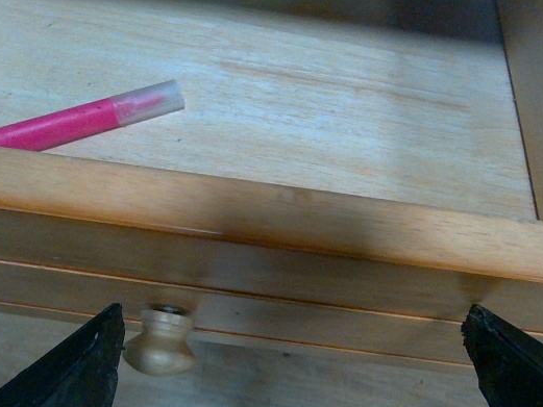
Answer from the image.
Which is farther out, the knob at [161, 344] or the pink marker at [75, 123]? pink marker
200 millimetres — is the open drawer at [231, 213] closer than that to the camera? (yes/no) Yes
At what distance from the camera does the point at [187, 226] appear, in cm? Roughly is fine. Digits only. 7
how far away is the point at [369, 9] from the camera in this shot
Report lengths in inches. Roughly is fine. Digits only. 10
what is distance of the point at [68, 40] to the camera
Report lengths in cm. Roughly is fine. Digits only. 22
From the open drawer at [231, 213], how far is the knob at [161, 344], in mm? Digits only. 58
